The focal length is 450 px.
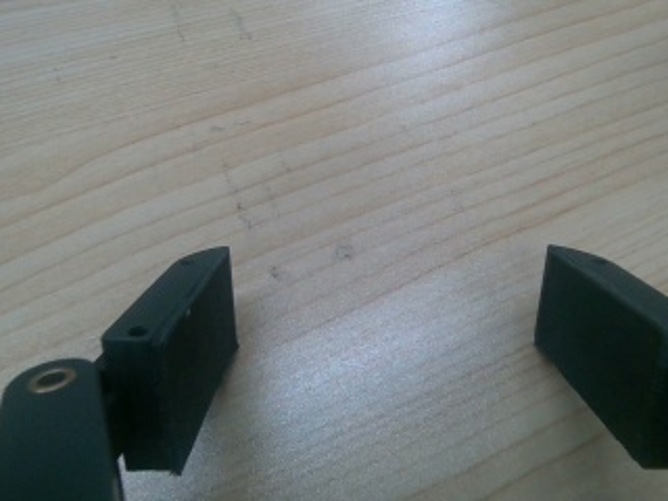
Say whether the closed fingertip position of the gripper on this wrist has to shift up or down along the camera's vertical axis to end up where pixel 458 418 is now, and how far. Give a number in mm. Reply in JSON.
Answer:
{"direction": "down", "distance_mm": 29}

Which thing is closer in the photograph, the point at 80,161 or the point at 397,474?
the point at 397,474

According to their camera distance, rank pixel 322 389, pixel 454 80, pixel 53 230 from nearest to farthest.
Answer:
pixel 322 389 → pixel 53 230 → pixel 454 80

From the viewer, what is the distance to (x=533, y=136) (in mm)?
136

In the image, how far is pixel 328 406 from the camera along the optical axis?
0.100 metres

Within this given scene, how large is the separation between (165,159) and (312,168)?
43mm

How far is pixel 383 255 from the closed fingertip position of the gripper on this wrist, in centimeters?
0.7

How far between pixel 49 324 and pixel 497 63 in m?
0.155

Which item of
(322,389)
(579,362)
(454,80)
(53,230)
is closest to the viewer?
(579,362)

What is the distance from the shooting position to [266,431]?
9.7 centimetres

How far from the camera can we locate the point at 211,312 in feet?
0.259

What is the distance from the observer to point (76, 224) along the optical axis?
123 mm

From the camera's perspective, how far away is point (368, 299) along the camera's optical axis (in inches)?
4.39

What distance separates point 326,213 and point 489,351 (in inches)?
2.13

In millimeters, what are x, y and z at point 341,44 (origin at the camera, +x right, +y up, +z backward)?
(3, 72, -158)

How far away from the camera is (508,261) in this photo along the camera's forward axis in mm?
116

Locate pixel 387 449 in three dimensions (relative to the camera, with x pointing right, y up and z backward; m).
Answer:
(0.011, -0.042, -0.095)

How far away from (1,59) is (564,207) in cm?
18.9

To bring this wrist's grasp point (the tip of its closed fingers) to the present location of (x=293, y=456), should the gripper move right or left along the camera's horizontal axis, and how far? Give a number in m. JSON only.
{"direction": "left", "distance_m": 0.020}

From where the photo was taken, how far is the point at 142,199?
12.7 centimetres

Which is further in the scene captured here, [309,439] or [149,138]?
[149,138]

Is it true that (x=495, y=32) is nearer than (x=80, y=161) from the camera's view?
No

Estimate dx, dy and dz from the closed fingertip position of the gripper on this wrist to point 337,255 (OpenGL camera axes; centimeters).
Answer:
(-1.1, 0.6, -0.4)

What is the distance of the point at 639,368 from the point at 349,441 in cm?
5.6

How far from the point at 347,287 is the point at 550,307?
4.6 centimetres

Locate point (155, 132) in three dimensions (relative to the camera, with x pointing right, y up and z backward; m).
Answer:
(-0.055, 0.036, -0.139)

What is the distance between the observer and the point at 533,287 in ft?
0.369
